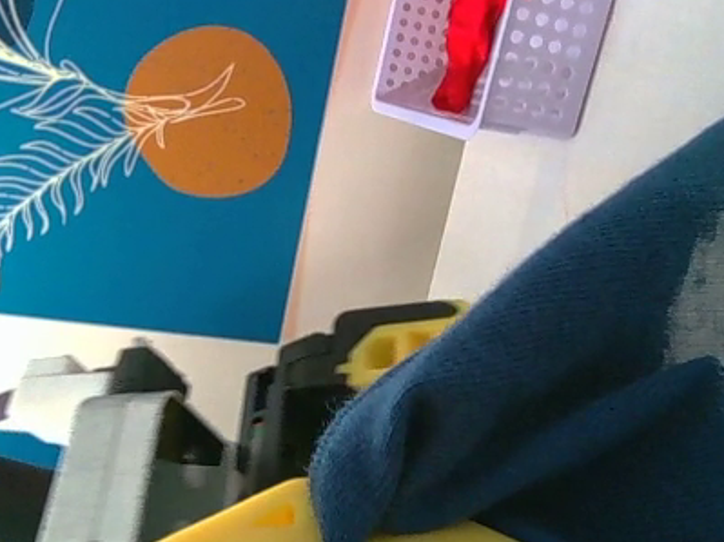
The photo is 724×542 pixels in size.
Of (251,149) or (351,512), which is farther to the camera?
(251,149)

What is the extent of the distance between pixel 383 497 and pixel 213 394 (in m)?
0.706

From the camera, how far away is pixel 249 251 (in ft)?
2.359

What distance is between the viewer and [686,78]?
0.421m

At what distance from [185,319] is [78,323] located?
4.08 inches

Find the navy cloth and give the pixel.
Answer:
(610, 370)

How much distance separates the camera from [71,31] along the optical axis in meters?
0.620

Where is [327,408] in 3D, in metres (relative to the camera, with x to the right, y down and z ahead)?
(-0.011, 0.044, 0.227)

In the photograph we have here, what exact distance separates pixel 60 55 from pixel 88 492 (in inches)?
22.39

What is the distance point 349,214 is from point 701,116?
0.392 metres

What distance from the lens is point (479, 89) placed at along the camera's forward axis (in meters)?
0.657

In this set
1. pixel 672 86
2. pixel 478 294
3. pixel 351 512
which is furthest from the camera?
pixel 478 294

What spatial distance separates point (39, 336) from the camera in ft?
2.245

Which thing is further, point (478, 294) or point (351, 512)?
point (478, 294)

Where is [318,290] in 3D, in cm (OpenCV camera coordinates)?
(-4.6, 2.1, 75.2)

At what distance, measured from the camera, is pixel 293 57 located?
680 millimetres

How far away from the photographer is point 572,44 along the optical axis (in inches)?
19.36

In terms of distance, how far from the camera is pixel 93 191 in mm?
661
